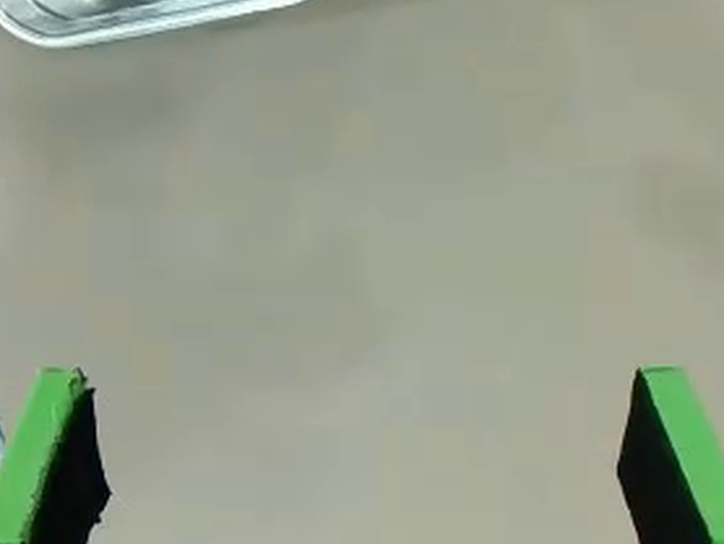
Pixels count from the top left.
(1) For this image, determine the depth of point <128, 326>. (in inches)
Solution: Approximately 14.2 in.
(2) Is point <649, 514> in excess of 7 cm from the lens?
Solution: Yep.
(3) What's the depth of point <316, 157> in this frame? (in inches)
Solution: It's about 12.0 in away.
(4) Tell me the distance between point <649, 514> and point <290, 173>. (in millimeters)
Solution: Approximately 207 mm.
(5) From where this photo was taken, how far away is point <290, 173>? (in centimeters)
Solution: The depth is 31.0 cm.
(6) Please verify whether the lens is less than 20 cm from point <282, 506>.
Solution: Nope.
